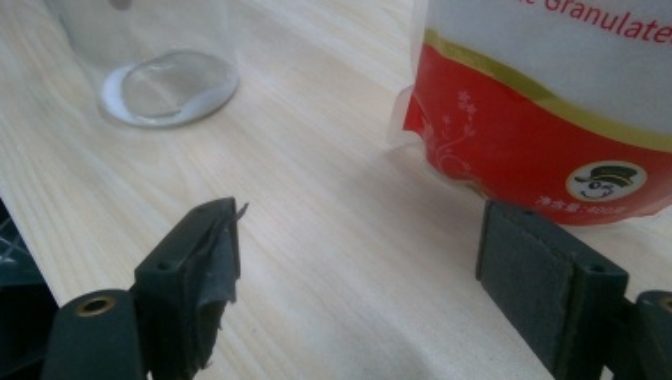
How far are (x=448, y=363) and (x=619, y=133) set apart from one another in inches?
3.62

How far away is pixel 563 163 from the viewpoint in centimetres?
13.2

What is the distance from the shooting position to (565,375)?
71mm

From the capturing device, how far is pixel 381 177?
18.6cm

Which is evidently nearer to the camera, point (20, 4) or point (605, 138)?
point (605, 138)

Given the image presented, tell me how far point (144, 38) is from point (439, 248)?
158 millimetres

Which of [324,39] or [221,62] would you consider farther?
[324,39]

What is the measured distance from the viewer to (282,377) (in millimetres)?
130

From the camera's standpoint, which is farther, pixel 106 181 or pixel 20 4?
pixel 20 4

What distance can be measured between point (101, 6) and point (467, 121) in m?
0.151

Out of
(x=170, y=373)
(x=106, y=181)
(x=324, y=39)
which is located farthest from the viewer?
(x=324, y=39)

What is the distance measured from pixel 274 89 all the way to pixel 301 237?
103 mm

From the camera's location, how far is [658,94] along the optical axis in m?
0.106

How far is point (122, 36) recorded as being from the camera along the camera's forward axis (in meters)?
0.164

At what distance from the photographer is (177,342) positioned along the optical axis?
6.5 centimetres

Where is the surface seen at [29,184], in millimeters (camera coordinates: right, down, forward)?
(-149, -3, 180)

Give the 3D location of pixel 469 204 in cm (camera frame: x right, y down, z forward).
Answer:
(6.1, 0.7, 17.8)

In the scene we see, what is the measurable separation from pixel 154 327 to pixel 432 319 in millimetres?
108

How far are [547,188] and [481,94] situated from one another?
4.3 cm

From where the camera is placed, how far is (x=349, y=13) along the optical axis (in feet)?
0.926

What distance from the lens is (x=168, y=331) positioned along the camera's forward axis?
0.213 ft

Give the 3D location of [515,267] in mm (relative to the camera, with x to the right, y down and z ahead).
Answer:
(40, 17, 86)

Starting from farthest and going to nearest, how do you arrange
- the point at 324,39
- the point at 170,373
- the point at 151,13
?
the point at 324,39 > the point at 151,13 > the point at 170,373
